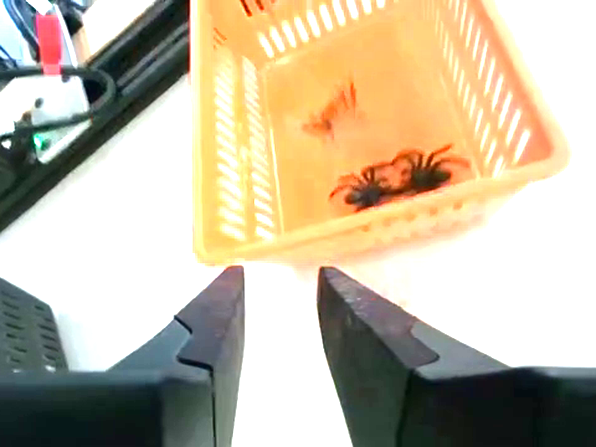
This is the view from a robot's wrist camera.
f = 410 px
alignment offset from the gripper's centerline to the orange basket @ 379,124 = right by 48 mm and up by 33 mm
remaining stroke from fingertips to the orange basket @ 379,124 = 94 mm
